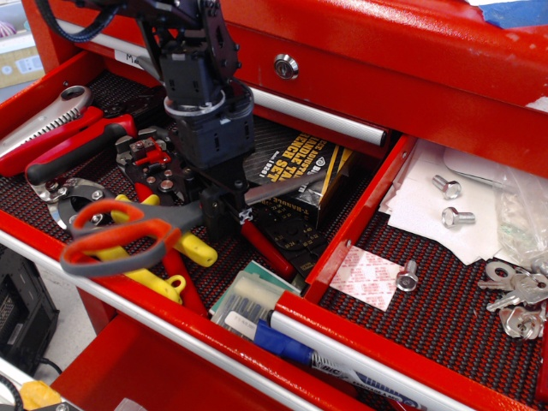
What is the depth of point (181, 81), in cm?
31.8
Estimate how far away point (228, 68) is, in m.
0.326
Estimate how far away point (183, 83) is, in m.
0.318
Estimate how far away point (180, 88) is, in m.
0.321
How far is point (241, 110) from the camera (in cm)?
34.4
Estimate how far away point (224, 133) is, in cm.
34.6
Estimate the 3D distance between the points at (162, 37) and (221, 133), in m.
0.070
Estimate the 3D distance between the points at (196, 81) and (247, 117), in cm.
4.9
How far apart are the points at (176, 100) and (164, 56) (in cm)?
2.9
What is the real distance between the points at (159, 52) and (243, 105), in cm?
6.4
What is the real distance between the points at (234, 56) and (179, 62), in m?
0.040
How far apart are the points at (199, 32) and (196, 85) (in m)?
0.039
